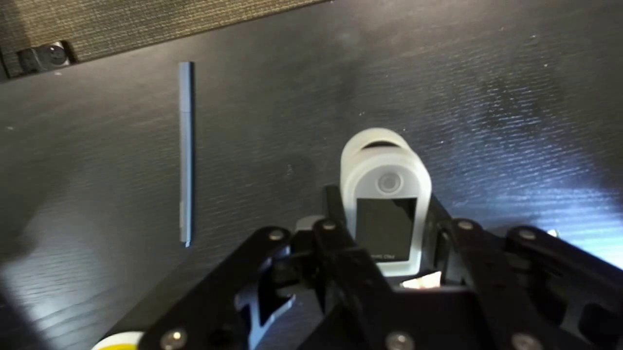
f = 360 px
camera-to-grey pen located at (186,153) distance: 294 millimetres.
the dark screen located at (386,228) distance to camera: 147 millimetres.
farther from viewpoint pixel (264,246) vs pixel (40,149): Pixel (40,149).
